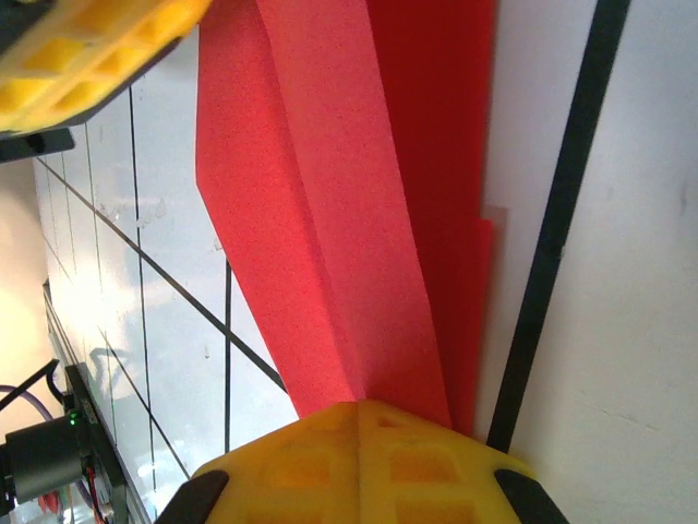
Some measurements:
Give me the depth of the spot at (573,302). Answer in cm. 6.0
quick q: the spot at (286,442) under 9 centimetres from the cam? Yes.
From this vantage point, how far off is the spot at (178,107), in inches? 6.1
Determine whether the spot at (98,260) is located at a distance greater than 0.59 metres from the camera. No.
